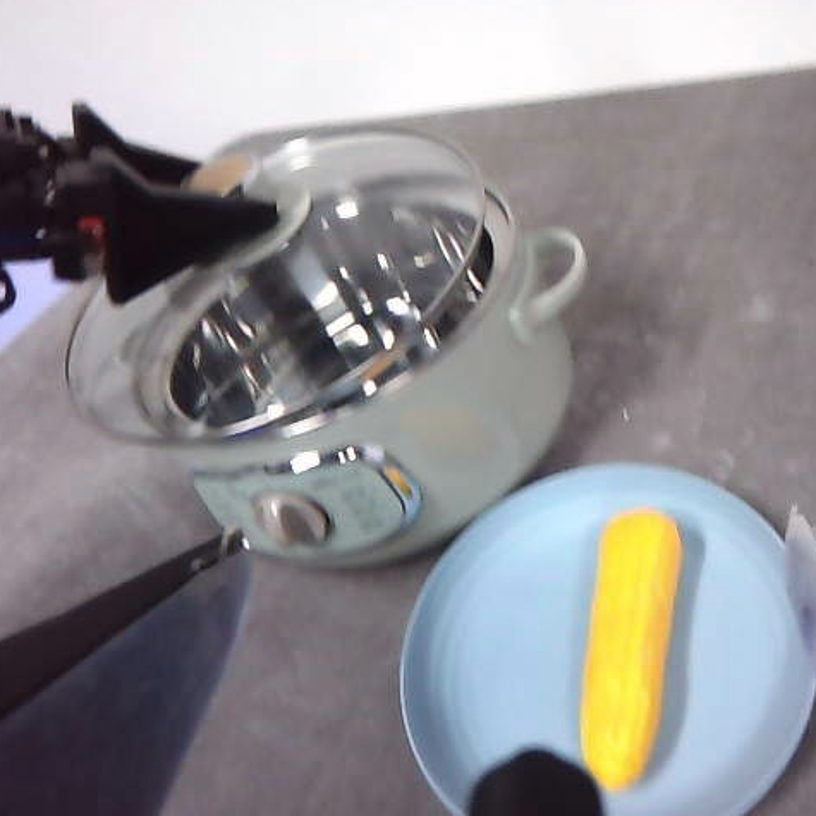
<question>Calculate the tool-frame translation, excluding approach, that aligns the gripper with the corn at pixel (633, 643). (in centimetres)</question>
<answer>Go 4.9 cm right and 15.2 cm down.</answer>
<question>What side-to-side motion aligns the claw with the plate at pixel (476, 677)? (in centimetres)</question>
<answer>Something like 2.3 cm left.</answer>
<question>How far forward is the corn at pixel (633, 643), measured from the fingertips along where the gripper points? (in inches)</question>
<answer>6.6 in forward.</answer>
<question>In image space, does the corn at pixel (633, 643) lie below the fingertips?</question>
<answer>Yes.</answer>
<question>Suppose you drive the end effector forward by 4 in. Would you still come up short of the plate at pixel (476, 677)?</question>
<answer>Yes</answer>
